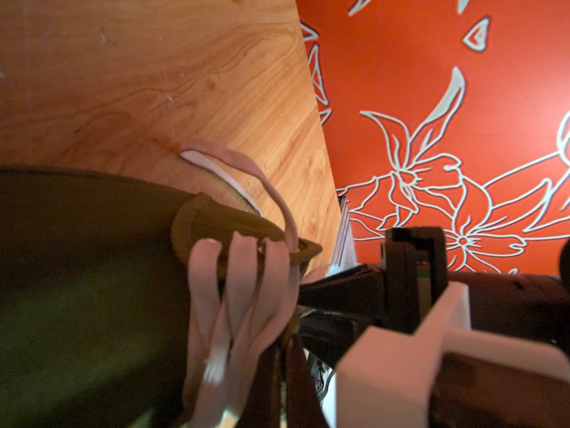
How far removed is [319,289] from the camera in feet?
0.531

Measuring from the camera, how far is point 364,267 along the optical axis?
0.171 meters

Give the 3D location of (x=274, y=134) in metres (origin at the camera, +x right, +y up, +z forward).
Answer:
(-0.013, 0.093, 0.297)

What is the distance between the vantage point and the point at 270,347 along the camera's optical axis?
3.33 inches

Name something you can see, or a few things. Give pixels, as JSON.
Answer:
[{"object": "pale flat laces", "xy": [241, 295]}]

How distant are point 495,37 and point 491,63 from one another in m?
0.034

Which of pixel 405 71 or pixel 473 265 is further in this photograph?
pixel 473 265

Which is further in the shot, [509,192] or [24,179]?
[509,192]

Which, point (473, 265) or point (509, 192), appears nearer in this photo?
point (509, 192)

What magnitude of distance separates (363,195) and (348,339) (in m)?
0.514

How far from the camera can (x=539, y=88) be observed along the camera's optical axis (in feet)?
1.262

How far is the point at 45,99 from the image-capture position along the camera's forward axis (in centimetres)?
10.5

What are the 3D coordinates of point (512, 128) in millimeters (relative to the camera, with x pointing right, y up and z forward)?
(410, 144, 430)

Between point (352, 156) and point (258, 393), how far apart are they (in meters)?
0.563

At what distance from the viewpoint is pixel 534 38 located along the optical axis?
352 millimetres

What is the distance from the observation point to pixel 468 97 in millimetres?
424

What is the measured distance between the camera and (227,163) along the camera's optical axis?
19.7cm
